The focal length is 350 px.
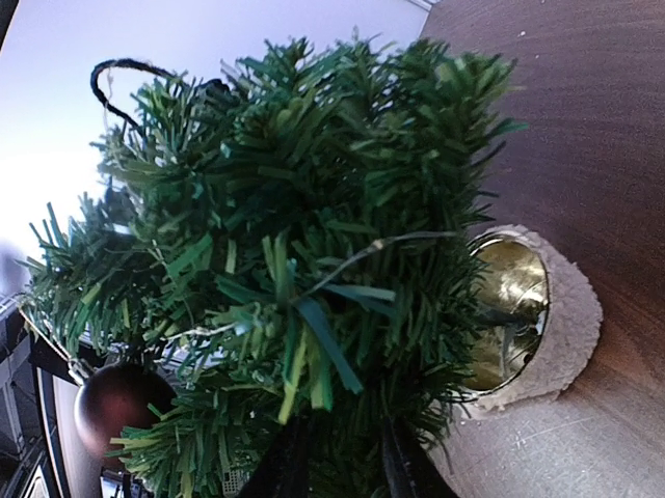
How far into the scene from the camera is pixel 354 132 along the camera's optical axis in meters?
0.097

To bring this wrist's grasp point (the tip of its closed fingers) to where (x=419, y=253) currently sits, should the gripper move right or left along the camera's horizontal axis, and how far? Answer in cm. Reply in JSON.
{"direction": "right", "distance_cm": 2.1}

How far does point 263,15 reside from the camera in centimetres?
60.7

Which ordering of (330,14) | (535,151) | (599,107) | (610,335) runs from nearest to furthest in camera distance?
(610,335) → (599,107) → (535,151) → (330,14)

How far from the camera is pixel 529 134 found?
27.5 centimetres

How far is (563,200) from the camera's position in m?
0.223

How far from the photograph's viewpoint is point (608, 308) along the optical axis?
166 mm

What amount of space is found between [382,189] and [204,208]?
0.050 metres

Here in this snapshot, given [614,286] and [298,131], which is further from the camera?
[614,286]

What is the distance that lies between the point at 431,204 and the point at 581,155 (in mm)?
201

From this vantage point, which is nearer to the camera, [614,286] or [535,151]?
[614,286]

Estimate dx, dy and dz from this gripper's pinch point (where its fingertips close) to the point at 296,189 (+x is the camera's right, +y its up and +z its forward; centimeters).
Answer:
(-1.3, 7.0, 0.4)

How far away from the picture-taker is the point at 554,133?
245 millimetres

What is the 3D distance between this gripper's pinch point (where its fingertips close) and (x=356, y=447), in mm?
6

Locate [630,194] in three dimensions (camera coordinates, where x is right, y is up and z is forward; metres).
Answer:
(0.185, 0.033, 0.168)

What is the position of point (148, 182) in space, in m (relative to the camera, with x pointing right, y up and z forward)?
(-0.056, 0.019, 0.093)

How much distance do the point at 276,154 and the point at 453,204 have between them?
52 mm

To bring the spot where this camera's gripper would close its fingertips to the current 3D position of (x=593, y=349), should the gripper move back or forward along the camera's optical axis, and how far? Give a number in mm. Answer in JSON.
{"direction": "forward", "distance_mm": 71}

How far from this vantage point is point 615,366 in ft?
0.488

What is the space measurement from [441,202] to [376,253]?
2.5 cm

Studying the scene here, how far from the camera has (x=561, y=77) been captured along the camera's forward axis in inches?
9.58

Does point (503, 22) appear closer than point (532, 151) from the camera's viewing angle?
No

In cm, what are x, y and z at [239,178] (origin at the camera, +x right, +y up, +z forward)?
(-2.6, 1.8, 9.1)

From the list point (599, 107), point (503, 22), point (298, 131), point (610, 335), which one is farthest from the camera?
point (503, 22)

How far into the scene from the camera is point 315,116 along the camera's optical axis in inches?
3.74

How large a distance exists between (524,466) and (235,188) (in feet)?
0.777

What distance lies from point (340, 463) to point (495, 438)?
18.1cm
